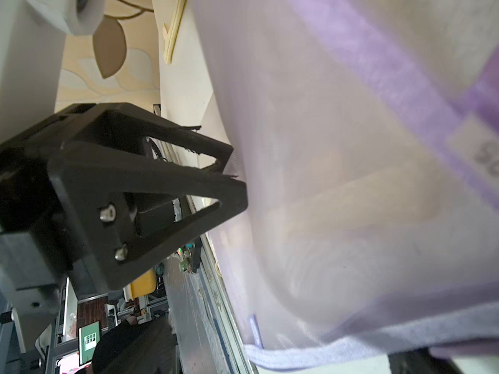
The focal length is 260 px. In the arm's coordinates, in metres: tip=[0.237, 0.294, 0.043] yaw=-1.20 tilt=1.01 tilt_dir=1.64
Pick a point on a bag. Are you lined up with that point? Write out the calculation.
Bag: at (484, 232)
Going straight down, the gripper lands at: (341, 301)
Error right in the image: about 0.045 m
Error up in the image: about 0.044 m
Image right, in the arm's axes = (cos(yaw), sin(yaw)) = (cos(-1.20), sin(-1.20)) = (0.362, -0.932)
Image up, in the arm's axes = (-sin(yaw), cos(yaw)) = (0.932, 0.362)
Move = error right * image right + error up * image up = 0.045 * (0.362, -0.932) + 0.044 * (0.932, 0.362) = (0.057, -0.026) m
Target = tip + move = (0.237, 0.294) + (0.057, -0.026) = (0.294, 0.268) m
Length of the move = sqrt(0.057^2 + (-0.026)^2) = 0.063 m
Lined up (within 0.02 m)? 0.063 >= 0.02, so no
